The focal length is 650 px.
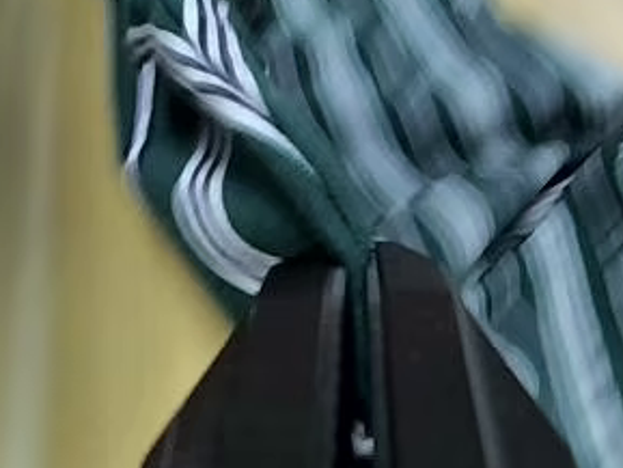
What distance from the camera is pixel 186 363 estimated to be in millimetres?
153

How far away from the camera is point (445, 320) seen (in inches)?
2.88

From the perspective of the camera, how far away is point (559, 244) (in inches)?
7.55

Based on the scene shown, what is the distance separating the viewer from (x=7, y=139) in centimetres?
17.9

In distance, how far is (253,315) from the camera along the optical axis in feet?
0.245

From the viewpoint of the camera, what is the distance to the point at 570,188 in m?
0.203

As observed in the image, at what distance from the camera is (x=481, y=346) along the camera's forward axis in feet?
0.232
